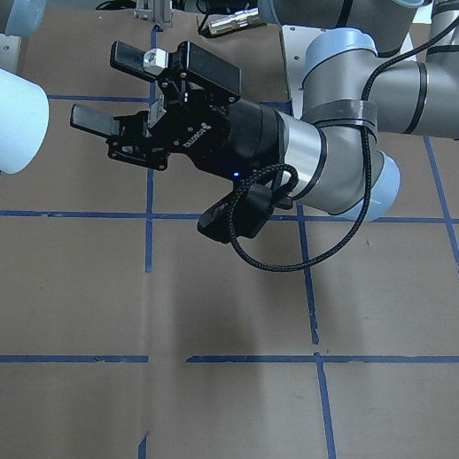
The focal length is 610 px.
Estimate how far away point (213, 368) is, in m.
0.849
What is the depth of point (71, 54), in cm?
114.0
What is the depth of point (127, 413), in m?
0.811
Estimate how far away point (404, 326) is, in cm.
89.5
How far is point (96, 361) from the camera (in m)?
0.848
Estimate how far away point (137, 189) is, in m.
0.994
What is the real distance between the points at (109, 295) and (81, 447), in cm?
22.0
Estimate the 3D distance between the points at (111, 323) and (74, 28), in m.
0.618
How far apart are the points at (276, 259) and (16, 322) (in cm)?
39.3
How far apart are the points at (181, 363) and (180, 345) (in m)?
0.028
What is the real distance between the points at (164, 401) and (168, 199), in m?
0.332
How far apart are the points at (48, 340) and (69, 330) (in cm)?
3.2
